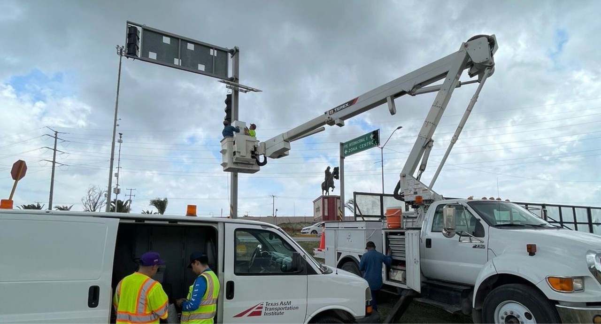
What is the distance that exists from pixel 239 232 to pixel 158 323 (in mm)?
1256

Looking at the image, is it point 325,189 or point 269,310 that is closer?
point 269,310

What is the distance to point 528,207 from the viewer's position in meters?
7.51

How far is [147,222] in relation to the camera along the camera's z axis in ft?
13.2

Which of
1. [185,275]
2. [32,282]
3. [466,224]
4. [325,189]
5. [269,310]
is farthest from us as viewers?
[325,189]

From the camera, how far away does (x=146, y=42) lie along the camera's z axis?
27.8 feet

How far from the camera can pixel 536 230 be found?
568 centimetres

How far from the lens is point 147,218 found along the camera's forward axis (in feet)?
13.1

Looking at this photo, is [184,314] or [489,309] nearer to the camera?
[184,314]

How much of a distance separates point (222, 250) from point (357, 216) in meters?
6.58

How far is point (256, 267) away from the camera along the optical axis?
4414 mm

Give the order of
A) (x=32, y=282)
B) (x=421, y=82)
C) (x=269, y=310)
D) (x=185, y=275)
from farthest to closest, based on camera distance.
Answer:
(x=421, y=82), (x=185, y=275), (x=269, y=310), (x=32, y=282)

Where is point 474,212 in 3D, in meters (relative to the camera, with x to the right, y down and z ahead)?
(2.90, 0.83, 6.36)

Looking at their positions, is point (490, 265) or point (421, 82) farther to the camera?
point (421, 82)

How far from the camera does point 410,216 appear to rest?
809 centimetres

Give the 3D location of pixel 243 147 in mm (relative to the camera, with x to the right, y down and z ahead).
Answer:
(-1376, -357, 9219)

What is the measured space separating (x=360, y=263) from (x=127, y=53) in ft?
21.2

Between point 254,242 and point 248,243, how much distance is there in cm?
9

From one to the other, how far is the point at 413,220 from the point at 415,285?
5.40 feet

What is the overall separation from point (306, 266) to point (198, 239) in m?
1.52

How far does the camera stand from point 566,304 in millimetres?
4594

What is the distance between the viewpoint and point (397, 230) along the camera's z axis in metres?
7.31

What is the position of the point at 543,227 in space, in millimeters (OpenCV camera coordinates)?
(3886, 1042, 6125)
